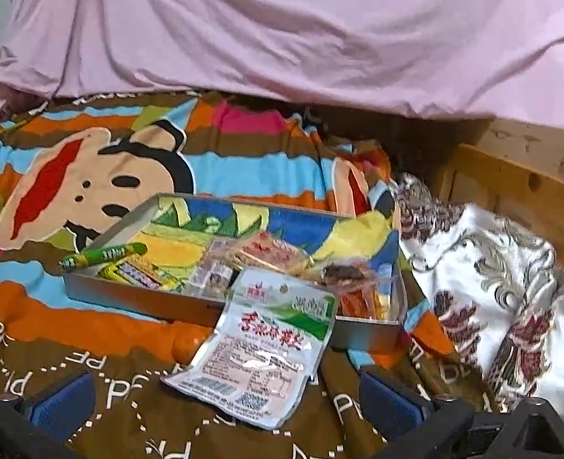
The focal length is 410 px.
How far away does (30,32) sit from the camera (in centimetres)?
81.1

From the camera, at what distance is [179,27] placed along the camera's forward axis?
0.82 meters

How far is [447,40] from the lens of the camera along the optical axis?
66.6 centimetres

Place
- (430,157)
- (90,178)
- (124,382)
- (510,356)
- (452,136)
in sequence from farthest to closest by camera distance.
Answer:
(430,157), (452,136), (90,178), (124,382), (510,356)

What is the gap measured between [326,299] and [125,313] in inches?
8.06

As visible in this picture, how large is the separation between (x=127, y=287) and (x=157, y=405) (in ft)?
0.50

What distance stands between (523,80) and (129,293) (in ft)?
2.43

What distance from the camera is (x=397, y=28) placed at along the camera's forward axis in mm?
679

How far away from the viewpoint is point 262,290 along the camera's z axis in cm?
34.2

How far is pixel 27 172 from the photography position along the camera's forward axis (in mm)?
589

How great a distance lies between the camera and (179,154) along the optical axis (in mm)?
674

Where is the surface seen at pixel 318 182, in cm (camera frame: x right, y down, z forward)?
(6.0, -7.7, 66.9)

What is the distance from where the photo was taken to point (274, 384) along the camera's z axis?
292mm

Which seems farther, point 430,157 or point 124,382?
point 430,157

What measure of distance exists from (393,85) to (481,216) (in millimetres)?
354

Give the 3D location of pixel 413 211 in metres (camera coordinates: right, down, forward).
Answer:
(0.212, -0.032, 0.636)

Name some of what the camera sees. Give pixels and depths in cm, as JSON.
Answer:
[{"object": "pink sheet", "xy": [305, 8], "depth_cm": 72.1}, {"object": "metal tray", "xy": [136, 295], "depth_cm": 37.6}, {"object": "white snack packet", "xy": [261, 344], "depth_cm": 32.5}, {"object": "green stick-shaped pack", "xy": [103, 257], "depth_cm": 42.2}]

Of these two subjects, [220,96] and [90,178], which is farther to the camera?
[220,96]
